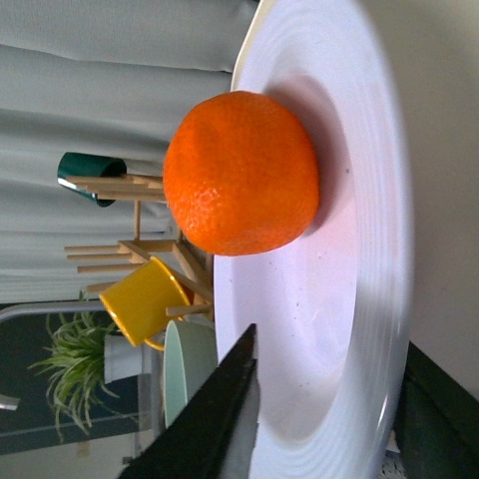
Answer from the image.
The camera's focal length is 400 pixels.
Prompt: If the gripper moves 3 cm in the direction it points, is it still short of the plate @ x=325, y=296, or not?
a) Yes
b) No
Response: a)

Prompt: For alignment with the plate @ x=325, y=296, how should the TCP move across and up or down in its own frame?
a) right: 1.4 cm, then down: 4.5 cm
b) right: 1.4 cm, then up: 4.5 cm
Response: a)

